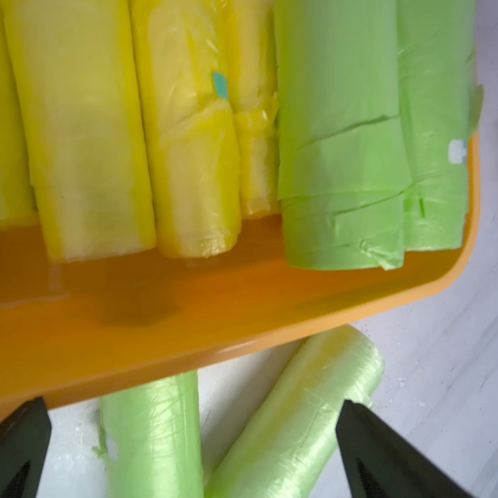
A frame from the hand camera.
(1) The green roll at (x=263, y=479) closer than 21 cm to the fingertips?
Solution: yep
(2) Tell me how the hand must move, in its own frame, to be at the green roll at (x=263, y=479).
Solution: 3.2 cm to the right, 9.2 cm down and 3.1 cm forward
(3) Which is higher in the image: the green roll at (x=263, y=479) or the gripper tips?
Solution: the gripper tips
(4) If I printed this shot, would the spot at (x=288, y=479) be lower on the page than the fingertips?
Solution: yep
